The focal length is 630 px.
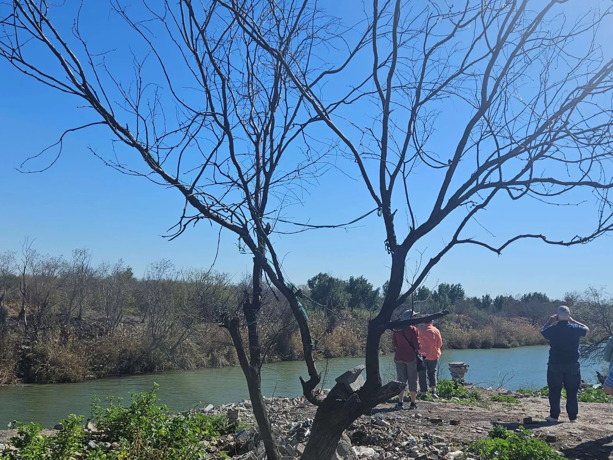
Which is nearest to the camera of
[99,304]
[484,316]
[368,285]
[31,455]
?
[31,455]

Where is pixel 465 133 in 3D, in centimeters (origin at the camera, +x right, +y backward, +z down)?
(93, -356, -56)

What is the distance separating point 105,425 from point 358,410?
10.6 feet

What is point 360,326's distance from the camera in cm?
532

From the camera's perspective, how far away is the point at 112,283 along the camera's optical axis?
30389 mm

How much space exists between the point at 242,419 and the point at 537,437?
3.95 m

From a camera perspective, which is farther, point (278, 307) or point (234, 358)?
point (234, 358)

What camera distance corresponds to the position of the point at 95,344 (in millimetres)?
25855

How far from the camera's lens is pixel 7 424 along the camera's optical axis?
588 inches

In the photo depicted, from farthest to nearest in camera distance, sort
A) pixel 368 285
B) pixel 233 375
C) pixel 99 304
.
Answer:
pixel 368 285 → pixel 99 304 → pixel 233 375

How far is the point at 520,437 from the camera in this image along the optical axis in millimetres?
6245

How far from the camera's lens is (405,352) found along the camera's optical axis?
10198 millimetres

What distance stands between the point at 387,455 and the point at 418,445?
0.57m

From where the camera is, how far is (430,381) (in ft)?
41.0

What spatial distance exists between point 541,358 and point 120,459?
2857 cm

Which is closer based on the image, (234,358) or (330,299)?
(330,299)

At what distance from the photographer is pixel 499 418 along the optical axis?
9.20 metres

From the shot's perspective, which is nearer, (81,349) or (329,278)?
(329,278)

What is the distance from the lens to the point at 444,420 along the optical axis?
8759 mm

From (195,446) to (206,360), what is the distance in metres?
22.7

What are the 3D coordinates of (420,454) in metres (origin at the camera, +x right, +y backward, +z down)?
(1.22, -6.57, 2.39)

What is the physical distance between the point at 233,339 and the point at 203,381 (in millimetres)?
19299

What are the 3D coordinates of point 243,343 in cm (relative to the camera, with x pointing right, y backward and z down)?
(-48, -498, 89)
